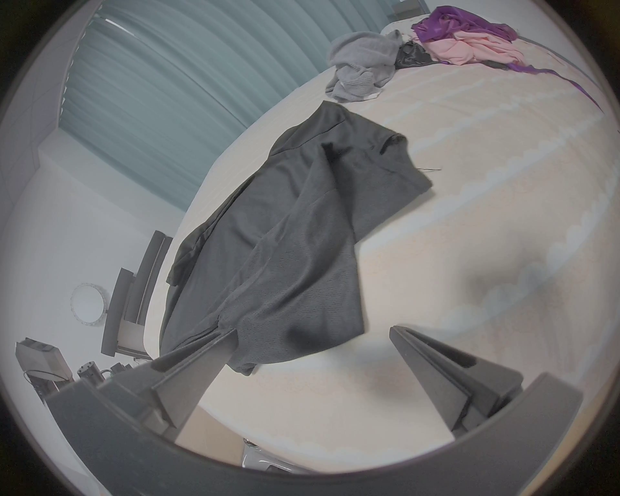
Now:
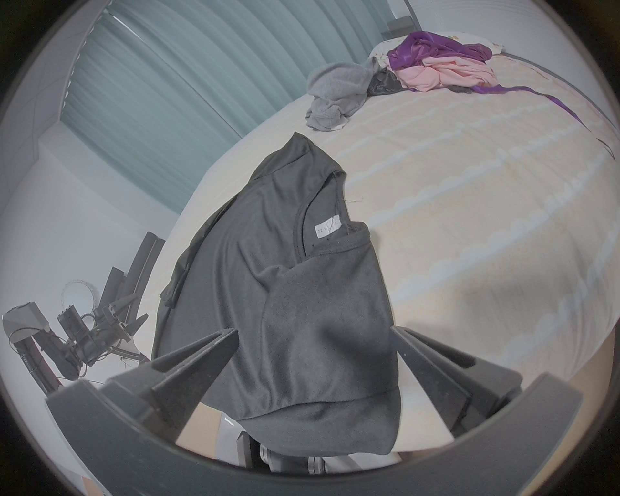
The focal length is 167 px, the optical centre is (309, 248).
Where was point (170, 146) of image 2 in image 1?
[174, 142]
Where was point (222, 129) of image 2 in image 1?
[227, 121]
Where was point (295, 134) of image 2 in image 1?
[325, 102]
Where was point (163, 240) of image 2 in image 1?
[171, 238]
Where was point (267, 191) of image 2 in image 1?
[295, 166]
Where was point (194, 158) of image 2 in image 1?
[199, 152]
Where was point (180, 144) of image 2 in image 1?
[184, 139]
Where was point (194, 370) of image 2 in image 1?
on the gripper
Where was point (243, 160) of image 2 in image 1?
[254, 145]
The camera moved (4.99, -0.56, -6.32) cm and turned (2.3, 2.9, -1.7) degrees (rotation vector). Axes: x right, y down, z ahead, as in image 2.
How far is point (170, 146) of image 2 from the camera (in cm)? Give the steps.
Match in image 1: (174, 142)
Lens distortion: too large to triangulate
Depth by eye ≈ 127.5 cm
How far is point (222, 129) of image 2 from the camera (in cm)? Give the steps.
Match in image 1: (227, 121)
Lens distortion: too large to triangulate
Depth by eye ≈ 126.3 cm
